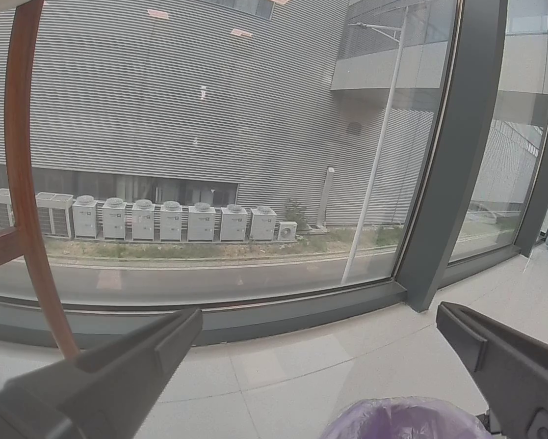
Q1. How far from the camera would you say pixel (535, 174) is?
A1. It's about 121.6cm away.

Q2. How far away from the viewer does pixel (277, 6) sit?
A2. I'd say 44.4cm.

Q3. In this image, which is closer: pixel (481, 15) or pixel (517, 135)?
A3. Pixel (481, 15) is the nearer one.

